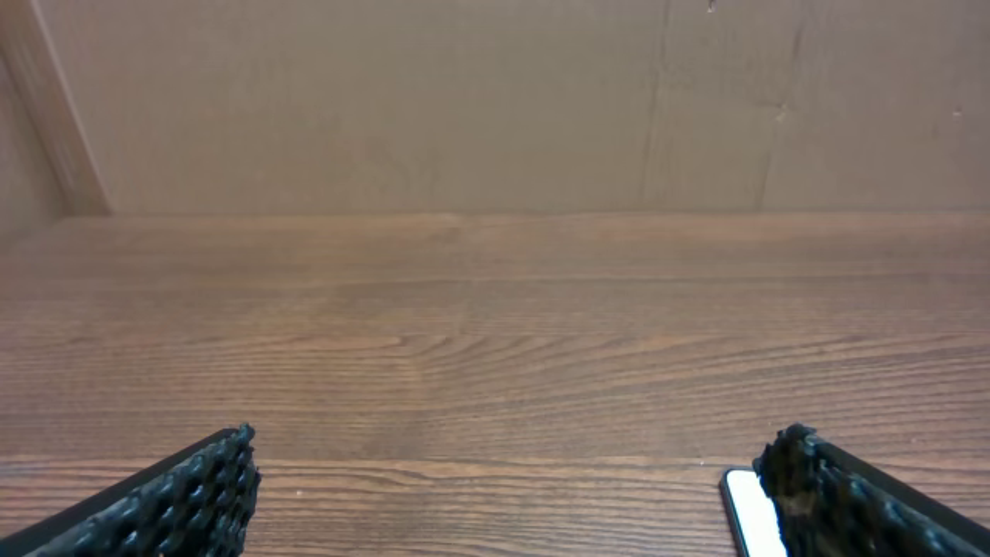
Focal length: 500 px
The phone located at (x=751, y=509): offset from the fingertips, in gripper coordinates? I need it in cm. right: 13.6 cm / down: 15.4 cm / forward: 11.3 cm
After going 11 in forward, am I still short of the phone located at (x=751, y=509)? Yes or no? no
